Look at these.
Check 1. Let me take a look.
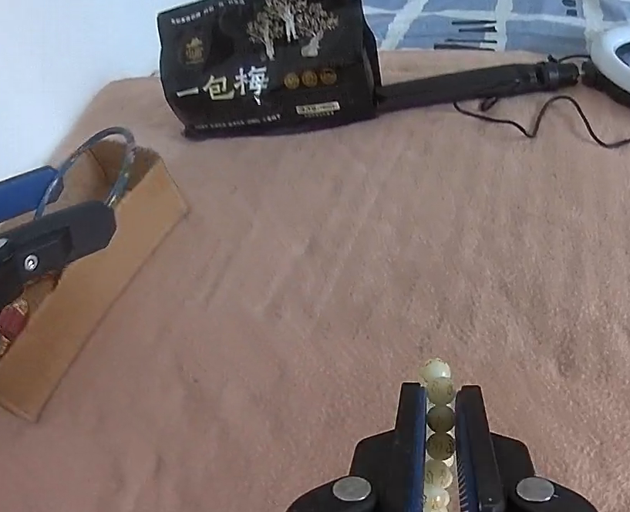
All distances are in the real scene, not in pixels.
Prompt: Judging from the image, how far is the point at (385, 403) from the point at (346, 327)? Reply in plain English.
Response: Straight-line distance, the point at (385, 403) to the point at (346, 327): 6.2 centimeters.

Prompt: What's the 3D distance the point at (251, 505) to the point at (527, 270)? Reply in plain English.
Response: The distance separating the point at (251, 505) and the point at (527, 270) is roughly 23.1 centimeters.

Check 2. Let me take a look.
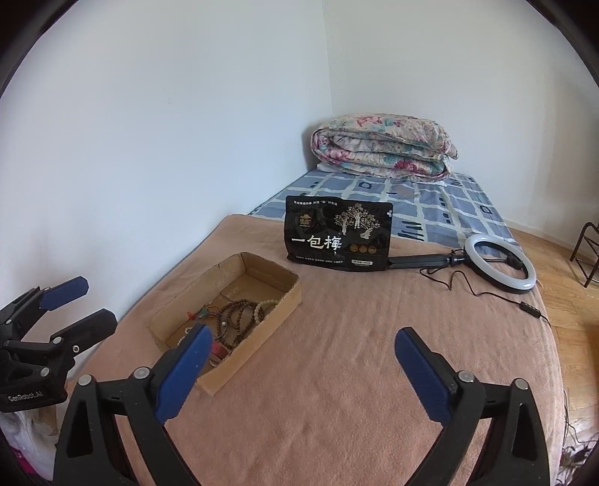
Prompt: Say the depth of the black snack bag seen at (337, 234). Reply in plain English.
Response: The depth of the black snack bag seen at (337, 234) is 49.9 centimeters.

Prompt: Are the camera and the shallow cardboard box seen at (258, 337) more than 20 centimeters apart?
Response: Yes.

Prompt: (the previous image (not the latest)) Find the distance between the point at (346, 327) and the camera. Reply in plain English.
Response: In camera coordinates, the point at (346, 327) has a depth of 30.8 centimeters.

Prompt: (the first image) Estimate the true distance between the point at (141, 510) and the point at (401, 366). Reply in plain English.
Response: In the real scene, the point at (141, 510) and the point at (401, 366) are separated by 19.6 centimeters, point to point.

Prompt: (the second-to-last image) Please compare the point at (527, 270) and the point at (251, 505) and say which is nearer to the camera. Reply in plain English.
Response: In the depth comparison of the point at (527, 270) and the point at (251, 505), the closer one is the point at (251, 505).

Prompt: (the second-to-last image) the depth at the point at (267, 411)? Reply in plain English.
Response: The depth of the point at (267, 411) is 28.4 centimeters.

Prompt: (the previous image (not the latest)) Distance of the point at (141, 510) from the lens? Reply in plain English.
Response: The depth of the point at (141, 510) is 26.3 centimeters.

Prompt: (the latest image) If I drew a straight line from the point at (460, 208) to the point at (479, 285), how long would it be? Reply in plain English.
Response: The point at (460, 208) and the point at (479, 285) are 51.5 centimeters apart.

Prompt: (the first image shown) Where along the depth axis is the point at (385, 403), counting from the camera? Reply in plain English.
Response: The distance between the camera and the point at (385, 403) comes out to 26.5 centimeters.

